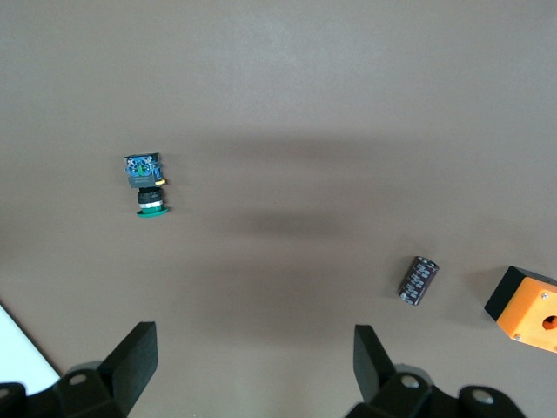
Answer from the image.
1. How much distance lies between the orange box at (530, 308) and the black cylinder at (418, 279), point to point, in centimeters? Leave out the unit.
13.4
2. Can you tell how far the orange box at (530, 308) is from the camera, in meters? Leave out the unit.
0.414
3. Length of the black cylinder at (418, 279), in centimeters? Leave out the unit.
6.5
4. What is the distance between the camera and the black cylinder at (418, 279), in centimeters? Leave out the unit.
45.0
